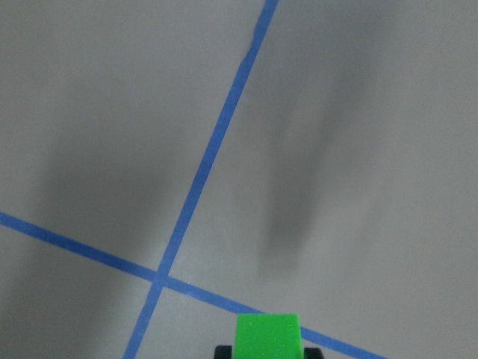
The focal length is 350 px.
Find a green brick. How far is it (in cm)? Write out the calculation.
Location: (268, 330)
Edge pixels: (235, 336), (301, 336)
Apparent size = 301 - 235 = 66 px
Physical size ≈ 3.1 cm
Depth = focal length · physical size / apparent size = 350 · 3.1 / 66 = 16.4 cm
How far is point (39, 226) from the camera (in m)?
0.293
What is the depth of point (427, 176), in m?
0.310
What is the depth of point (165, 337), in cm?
30.9
